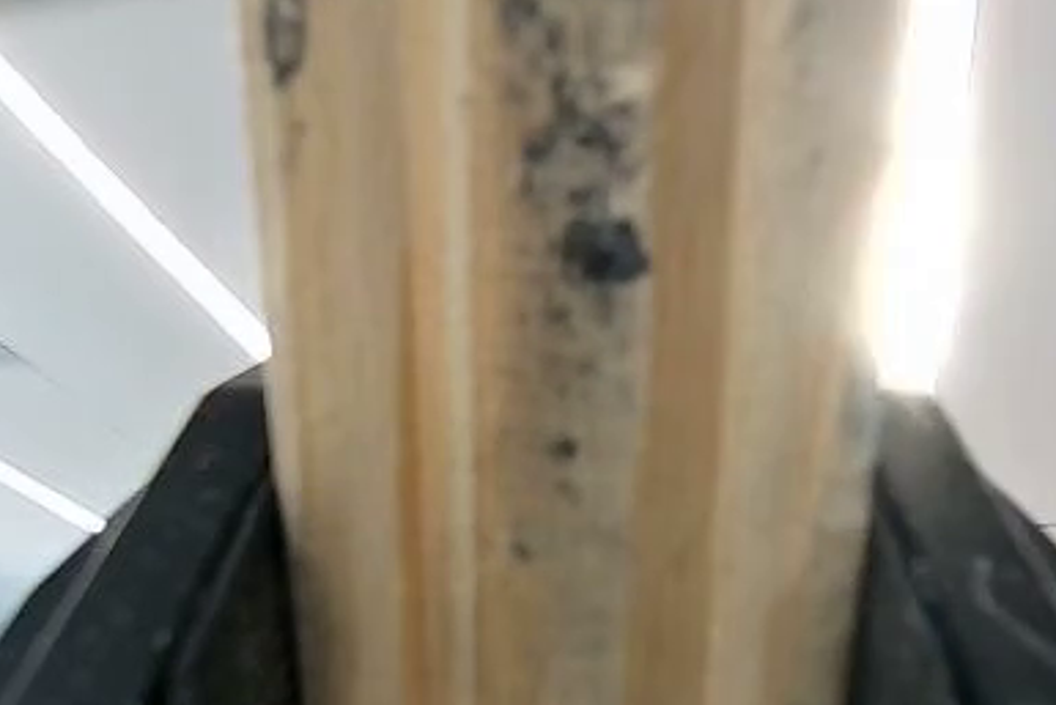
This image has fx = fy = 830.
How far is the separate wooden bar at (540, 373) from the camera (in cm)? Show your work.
Real span ≈ 4.5 cm
Edges: (270, 373), (865, 373)
Span in pixels = 865 - 270 = 595 px
Distance from the camera = focal length · real span / span in pixels = 830 · 4.5 / 595 = 6.3 cm
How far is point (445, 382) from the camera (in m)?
0.062
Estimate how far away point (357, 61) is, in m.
0.061
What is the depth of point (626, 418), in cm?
6.1
